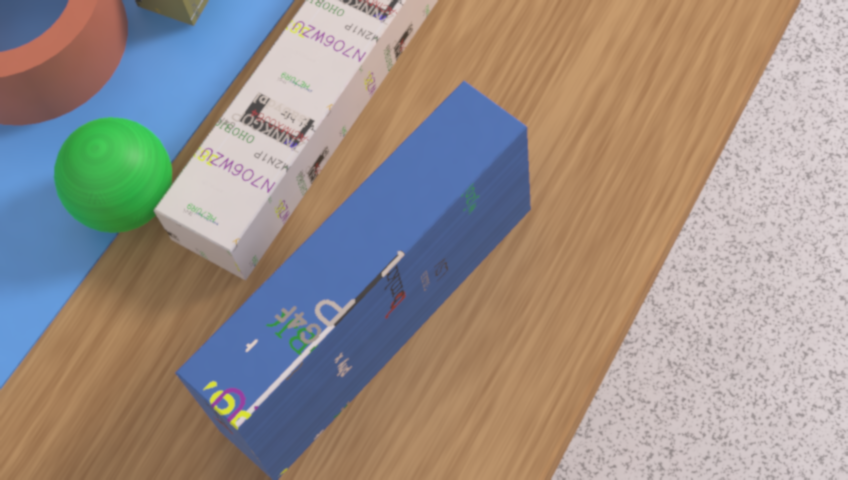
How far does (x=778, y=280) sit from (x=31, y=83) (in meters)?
0.813

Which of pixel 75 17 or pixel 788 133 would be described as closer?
pixel 75 17

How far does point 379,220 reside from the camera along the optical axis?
60.3 cm

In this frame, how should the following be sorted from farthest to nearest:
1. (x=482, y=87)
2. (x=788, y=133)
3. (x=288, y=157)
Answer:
(x=788, y=133) > (x=482, y=87) > (x=288, y=157)

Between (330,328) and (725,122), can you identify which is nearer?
(330,328)

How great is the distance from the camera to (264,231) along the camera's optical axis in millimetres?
684

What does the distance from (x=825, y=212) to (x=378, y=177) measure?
0.829 m

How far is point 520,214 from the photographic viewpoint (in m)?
0.685

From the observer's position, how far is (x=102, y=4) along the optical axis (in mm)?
715

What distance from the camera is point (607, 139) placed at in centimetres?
70.6

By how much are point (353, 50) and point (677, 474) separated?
677 millimetres

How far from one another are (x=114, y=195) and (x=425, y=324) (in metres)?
0.160

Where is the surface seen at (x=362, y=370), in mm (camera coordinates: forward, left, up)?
(646, 28, -60)

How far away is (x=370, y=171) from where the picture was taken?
711mm

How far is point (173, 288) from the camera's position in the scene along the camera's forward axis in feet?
2.276

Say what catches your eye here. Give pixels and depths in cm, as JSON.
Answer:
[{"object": "ball", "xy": [112, 174], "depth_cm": 66.1}]

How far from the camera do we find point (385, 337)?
642mm

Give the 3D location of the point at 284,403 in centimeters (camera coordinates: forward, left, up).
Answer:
(59.4, 5.9, -6.9)
